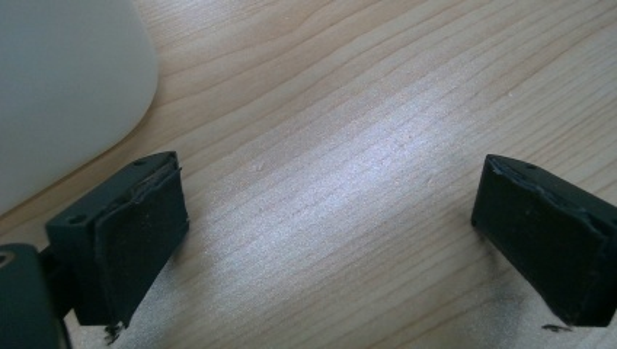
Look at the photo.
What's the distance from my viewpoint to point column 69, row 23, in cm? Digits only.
7
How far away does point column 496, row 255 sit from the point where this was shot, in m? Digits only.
0.10
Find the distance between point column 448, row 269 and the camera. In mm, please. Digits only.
97
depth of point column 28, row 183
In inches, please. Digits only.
4
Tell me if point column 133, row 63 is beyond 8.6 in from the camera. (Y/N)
N
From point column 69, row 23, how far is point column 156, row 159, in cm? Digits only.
4
